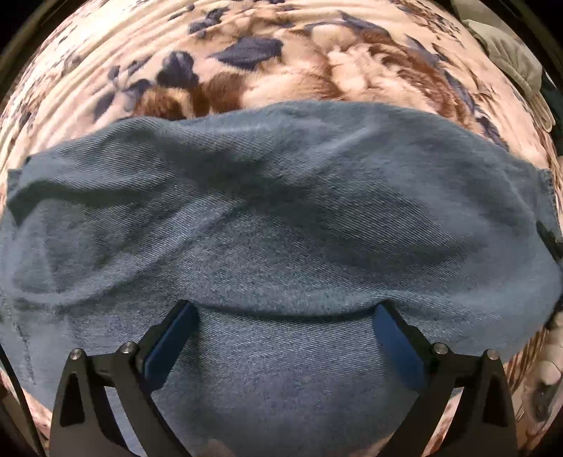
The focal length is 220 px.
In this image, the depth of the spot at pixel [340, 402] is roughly 100 mm.
